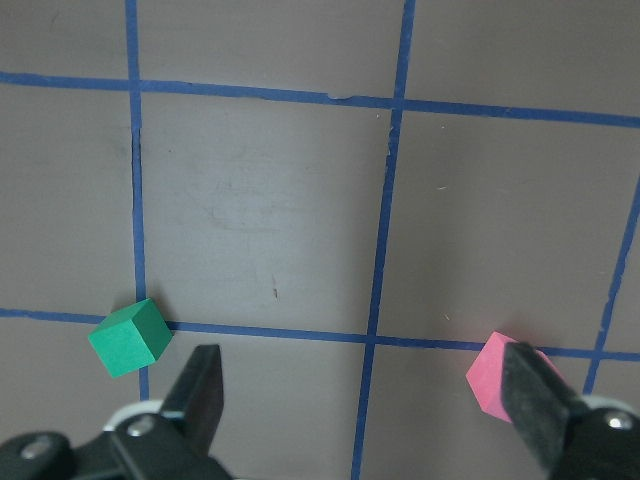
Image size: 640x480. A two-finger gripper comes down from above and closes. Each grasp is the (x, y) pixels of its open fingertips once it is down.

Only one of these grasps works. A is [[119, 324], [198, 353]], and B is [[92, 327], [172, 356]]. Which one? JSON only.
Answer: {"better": "B", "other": "finger_hits_object"}

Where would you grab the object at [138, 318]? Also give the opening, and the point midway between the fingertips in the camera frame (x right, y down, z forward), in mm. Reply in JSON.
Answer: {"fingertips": [[128, 294], [152, 366]], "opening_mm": 80, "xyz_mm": [-186, 93, 465]}

